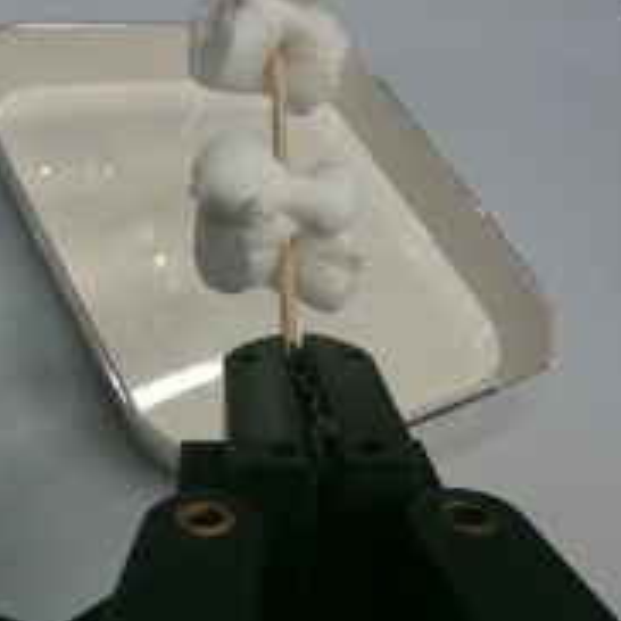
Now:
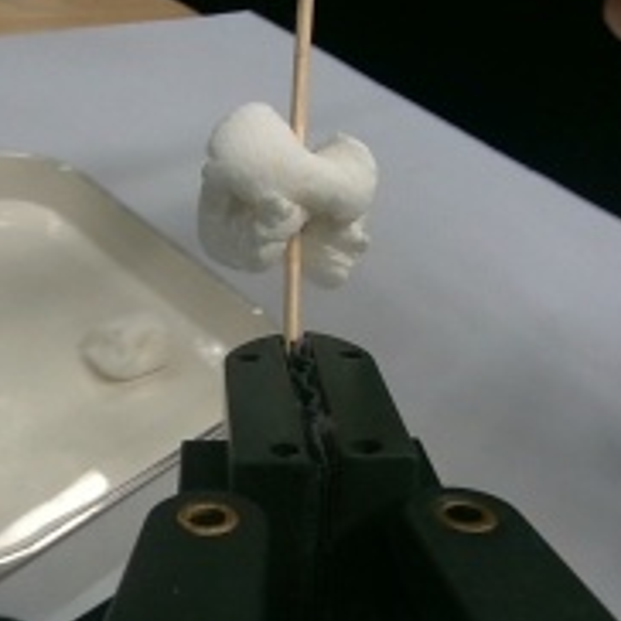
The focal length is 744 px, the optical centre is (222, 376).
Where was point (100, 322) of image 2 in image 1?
[364, 241]
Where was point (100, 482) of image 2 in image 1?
hidden
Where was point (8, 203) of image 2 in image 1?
hidden
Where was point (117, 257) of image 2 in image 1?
[392, 176]
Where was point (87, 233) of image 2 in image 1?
[366, 141]
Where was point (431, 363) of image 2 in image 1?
out of view
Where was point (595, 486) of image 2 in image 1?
out of view
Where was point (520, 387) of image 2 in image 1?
out of view
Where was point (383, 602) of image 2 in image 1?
on the gripper
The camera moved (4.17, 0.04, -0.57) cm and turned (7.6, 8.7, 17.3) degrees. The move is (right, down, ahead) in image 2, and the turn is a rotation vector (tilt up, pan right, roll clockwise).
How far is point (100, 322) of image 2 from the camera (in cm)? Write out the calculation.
Same point in image 1: (364, 241)
Lens distortion: small
With the camera's turn undone = (364, 241) rotated by (-7.6, -8.7, -17.3) degrees = (219, 323)
Disparity in x = 219 − 100 = 119 px
Pixels from centre = 219 − 222 = -3 px
Depth = (focal length × move right − pixels from centre × move ahead) / disparity = (744 × 4.17 − (-3) × (-0.57)) / 119 = (3102.48 − 1.71) / 119 = 3100.77 / 119 = 26.1 cm
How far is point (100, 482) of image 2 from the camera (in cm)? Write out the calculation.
Same point in image 1: hidden, so can't triangulate
Depth ≈ 21.1 cm
